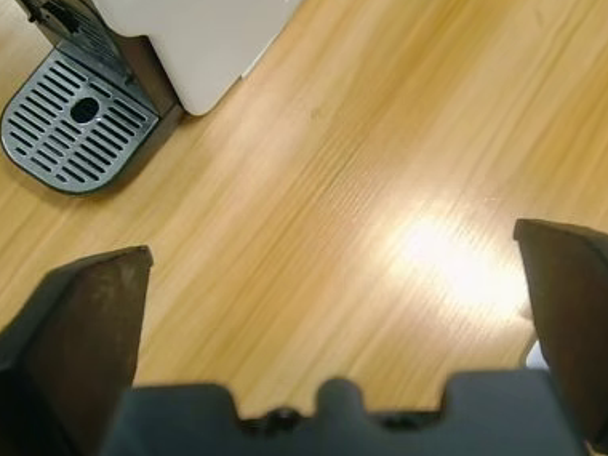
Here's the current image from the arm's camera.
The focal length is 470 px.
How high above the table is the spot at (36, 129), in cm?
2.5
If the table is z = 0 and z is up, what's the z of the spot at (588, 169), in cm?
0.0
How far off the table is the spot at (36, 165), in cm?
2.6
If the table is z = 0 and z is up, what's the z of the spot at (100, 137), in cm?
2.5
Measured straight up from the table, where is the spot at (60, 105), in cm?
2.6
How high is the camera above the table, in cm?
32.1
